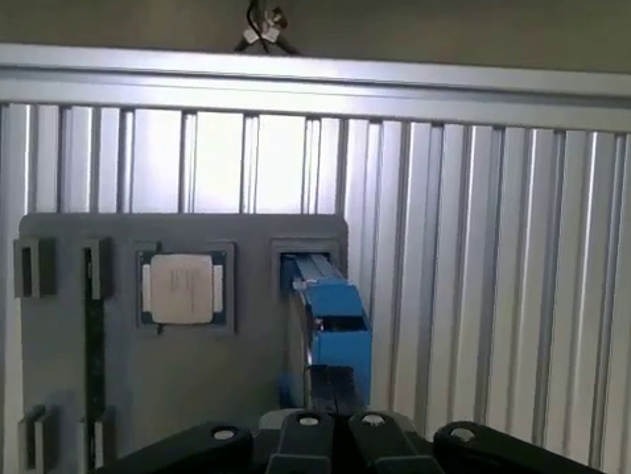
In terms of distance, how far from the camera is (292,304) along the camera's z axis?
12.42 inches

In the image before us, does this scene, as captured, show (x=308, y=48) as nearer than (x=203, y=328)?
No

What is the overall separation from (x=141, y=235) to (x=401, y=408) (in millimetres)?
201

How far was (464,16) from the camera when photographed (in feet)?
3.76

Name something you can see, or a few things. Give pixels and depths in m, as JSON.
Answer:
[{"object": "disk", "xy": [330, 318], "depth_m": 0.177}, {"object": "plate", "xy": [252, 375], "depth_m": 0.332}]

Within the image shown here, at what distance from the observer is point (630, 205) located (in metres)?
0.35

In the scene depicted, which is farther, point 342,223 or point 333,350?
point 342,223

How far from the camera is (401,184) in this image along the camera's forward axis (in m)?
0.34

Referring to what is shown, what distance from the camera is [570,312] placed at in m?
0.35

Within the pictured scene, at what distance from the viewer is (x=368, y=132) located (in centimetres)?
33.3

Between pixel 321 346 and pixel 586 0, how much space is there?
129.3 cm

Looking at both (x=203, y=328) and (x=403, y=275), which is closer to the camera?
(x=203, y=328)

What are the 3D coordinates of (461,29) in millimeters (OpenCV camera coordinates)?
(322, -459, 1147)

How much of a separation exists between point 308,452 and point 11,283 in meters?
0.30

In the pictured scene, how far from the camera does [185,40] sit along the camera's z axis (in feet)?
3.64

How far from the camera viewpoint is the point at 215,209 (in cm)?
32.8

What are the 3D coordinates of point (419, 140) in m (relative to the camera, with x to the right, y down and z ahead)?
(0.066, -0.062, 0.335)

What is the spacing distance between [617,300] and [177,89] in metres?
0.32
